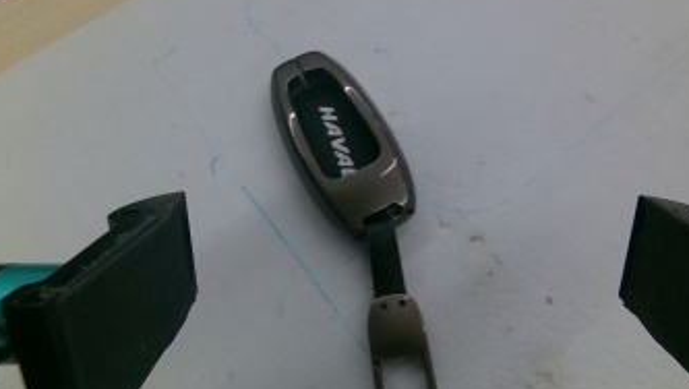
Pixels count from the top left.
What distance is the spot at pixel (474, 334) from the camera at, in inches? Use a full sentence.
Measured from the camera, the spot at pixel (474, 334) is 7 in away.
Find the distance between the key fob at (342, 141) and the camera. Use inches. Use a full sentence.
Seen from the camera, the key fob at (342, 141) lies at a depth of 7 in.
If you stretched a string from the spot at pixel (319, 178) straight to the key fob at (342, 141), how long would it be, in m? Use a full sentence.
The key fob at (342, 141) lies at a distance from the spot at pixel (319, 178) of about 0.02 m.
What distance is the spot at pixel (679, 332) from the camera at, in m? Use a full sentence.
Looking through the camera, the spot at pixel (679, 332) is about 0.08 m away.
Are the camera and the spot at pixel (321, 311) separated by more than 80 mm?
yes
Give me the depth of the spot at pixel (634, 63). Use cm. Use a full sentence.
From the viewpoint of this photo, the spot at pixel (634, 63) is 20 cm away.
